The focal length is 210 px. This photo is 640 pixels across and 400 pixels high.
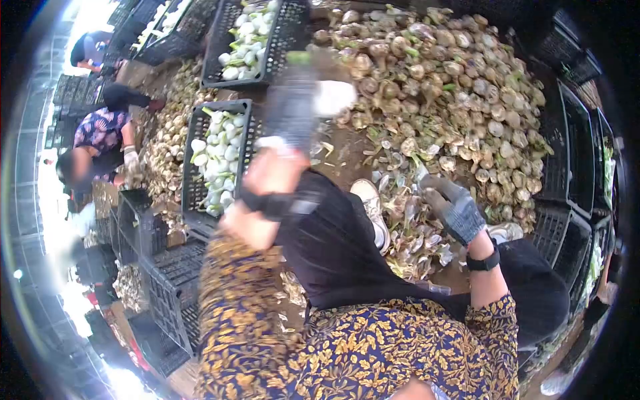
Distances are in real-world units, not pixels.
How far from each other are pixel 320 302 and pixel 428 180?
0.978ft

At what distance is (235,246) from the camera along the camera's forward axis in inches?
8.88

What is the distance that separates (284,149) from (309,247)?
0.193 m

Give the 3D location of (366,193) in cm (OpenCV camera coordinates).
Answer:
(15.3, -2.2, 62.2)

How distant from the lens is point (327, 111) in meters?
0.207

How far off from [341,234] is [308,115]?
0.211 m

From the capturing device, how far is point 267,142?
19.1 centimetres

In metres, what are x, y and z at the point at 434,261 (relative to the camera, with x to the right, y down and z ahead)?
(0.413, 0.212, 0.612)

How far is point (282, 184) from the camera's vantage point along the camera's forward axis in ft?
0.721

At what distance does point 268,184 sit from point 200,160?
1.879 ft

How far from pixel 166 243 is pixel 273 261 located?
1.270 meters

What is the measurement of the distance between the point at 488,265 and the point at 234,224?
0.353 meters

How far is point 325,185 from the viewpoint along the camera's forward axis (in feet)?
1.193

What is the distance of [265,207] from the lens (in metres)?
0.222

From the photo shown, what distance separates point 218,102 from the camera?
0.550 meters

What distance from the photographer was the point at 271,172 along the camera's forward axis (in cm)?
20.5

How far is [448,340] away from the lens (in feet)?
0.583

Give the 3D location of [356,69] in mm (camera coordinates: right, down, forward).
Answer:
(121, -414, 542)
